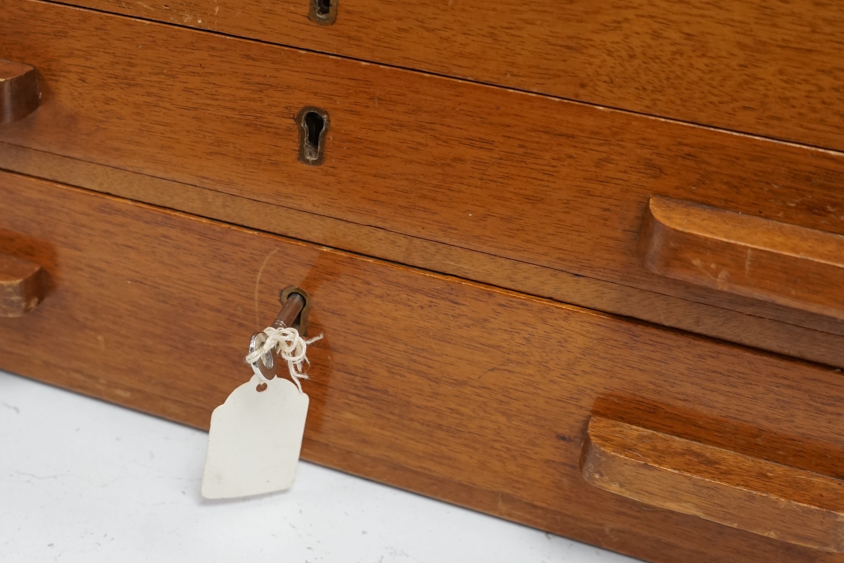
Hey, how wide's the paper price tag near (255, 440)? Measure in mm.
28 mm
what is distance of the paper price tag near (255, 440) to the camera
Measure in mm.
377 mm
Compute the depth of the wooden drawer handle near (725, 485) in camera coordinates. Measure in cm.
33.9 cm
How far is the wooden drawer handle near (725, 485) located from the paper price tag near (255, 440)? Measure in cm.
12.8 cm
